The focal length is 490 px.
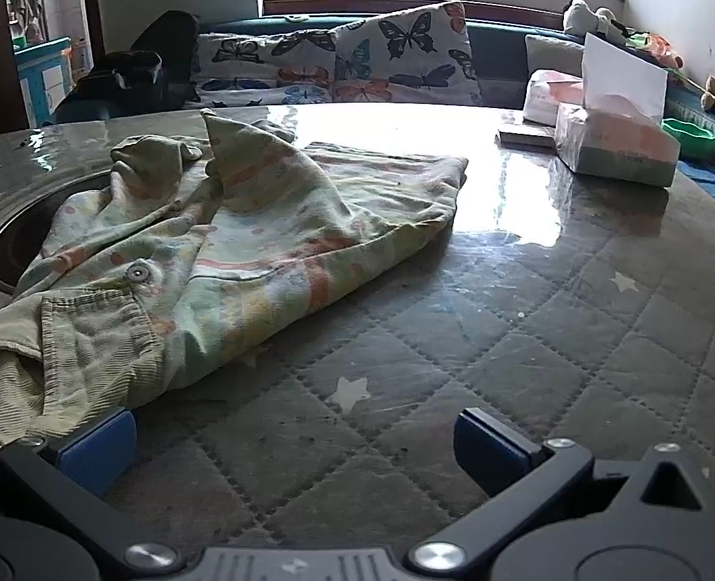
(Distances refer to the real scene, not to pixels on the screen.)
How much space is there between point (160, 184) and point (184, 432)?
0.264 metres

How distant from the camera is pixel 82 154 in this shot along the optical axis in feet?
1.686

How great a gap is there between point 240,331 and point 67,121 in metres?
1.530

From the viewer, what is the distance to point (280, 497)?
6.82 inches

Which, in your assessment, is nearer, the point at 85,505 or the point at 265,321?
the point at 85,505

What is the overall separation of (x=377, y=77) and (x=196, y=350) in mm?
1857

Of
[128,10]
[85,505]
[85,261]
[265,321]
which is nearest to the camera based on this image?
[85,505]

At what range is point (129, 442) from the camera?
0.377 feet

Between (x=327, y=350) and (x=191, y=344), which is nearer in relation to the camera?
(x=191, y=344)

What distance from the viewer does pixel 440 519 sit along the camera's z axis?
0.548 feet

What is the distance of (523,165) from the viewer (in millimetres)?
471

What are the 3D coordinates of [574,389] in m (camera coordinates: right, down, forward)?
(0.107, 0.047, 0.222)

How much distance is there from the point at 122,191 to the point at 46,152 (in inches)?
10.79

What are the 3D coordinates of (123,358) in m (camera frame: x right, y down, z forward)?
(-0.113, 0.033, 0.219)

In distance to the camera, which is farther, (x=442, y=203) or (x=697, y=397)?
(x=442, y=203)

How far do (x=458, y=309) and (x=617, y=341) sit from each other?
95 millimetres

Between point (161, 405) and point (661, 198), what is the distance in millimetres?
479

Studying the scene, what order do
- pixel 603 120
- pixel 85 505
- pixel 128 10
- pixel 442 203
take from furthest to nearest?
pixel 128 10 → pixel 603 120 → pixel 442 203 → pixel 85 505

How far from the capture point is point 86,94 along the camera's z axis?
139.4 centimetres

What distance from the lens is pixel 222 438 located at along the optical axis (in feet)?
0.638

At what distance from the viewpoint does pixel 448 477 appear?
18.2 centimetres

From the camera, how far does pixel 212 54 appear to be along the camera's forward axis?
71.31 inches

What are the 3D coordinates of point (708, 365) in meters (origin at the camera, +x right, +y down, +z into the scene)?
(0.207, 0.042, 0.232)
